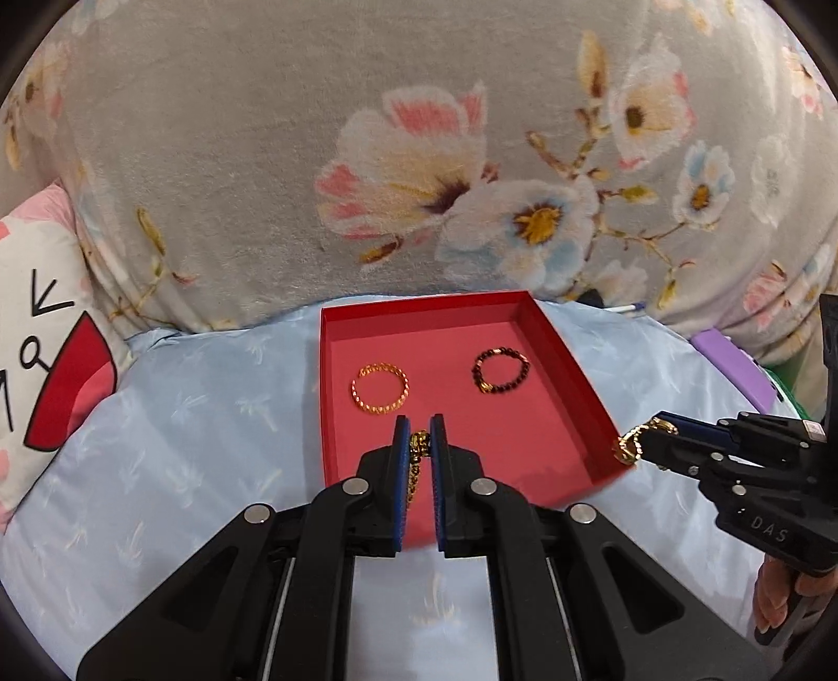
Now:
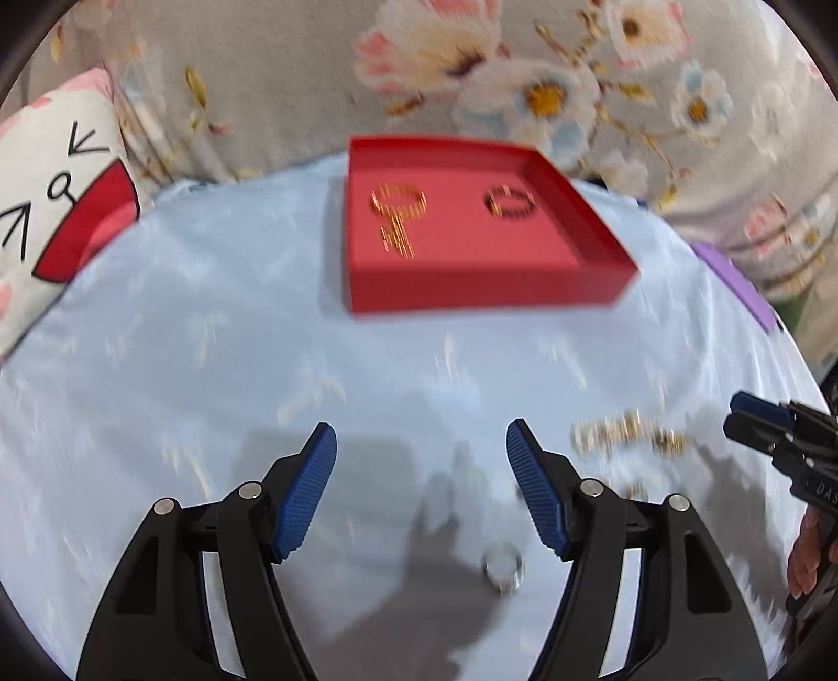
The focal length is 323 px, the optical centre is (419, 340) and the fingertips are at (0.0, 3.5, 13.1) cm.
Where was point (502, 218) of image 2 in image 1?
[491, 393]
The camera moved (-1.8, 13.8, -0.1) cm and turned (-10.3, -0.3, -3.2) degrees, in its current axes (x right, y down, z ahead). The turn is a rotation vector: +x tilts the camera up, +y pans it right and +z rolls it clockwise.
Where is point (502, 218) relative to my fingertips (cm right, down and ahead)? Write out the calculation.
Same point in image 1: (491, 393)
Lens distortion: too large to triangulate
Depth by eye ≈ 32.3 cm
Right of the camera ≈ 8.9 cm
Down from the camera ≈ -13.1 cm
Offset = (right, down, depth) - fingertips = (8.9, -13.1, 32.3) - (0.0, 3.5, 13.1) = (8.9, -16.6, 19.2) cm
Would closing now pinch that exact spot? no
